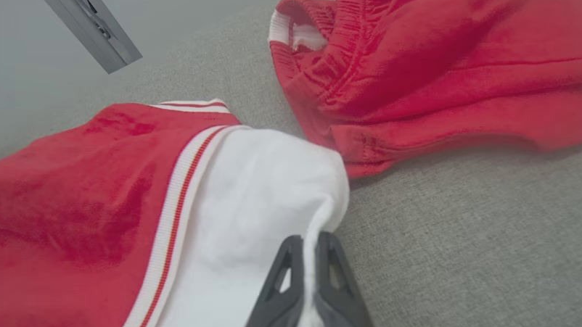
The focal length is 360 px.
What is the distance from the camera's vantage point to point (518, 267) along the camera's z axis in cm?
12.1

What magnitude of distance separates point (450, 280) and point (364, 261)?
0.03 meters

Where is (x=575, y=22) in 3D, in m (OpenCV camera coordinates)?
(0.117, -0.059, 0.149)

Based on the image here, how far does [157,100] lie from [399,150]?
0.652 feet

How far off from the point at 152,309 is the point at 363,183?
0.334 ft

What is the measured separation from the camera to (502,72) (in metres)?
0.15

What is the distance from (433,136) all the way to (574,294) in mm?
75

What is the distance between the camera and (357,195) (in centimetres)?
16.0

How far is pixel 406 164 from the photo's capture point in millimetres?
164

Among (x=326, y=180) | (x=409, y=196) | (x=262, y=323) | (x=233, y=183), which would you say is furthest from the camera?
(x=409, y=196)

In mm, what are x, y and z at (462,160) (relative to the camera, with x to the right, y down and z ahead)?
(75, -1, 156)

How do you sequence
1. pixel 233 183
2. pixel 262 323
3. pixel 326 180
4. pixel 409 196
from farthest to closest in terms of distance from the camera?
pixel 409 196 → pixel 233 183 → pixel 326 180 → pixel 262 323

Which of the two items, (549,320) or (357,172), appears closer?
(549,320)

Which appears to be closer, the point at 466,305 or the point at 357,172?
the point at 466,305

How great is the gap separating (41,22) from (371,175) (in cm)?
66.3

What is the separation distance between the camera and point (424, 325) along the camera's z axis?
0.12 metres

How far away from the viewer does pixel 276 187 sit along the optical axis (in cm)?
11.2

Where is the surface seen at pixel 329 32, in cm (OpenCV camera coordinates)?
(2.1, -7.1, 20.8)

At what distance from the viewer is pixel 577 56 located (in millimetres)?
144

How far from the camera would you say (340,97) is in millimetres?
167

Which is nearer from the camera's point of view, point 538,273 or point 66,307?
point 538,273

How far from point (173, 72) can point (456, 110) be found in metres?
0.23

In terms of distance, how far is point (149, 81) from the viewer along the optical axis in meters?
0.32
